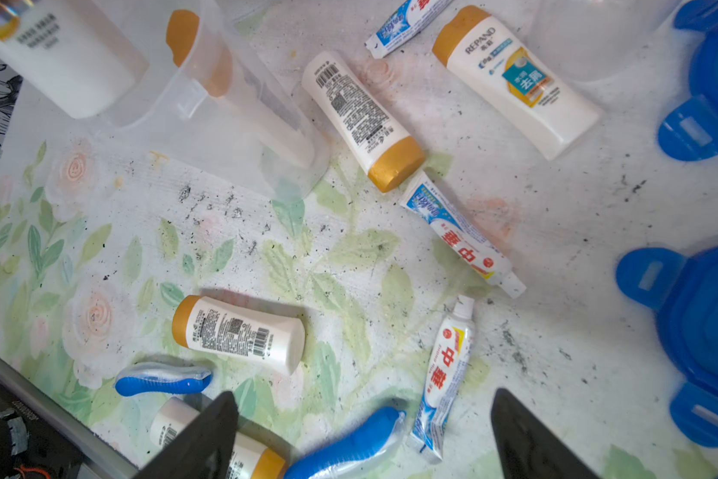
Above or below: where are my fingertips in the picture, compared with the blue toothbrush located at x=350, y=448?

above

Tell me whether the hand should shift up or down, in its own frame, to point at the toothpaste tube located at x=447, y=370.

down

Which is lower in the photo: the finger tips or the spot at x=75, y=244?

the finger tips

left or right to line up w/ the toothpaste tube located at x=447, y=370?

right

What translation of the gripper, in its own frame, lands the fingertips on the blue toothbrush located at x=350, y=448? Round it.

0.01 metres to the left / 0.13 metres down / 0.06 metres forward

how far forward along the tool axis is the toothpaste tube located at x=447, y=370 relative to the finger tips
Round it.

around 0.07 metres

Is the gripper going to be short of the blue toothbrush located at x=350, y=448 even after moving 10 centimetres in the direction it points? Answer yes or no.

no

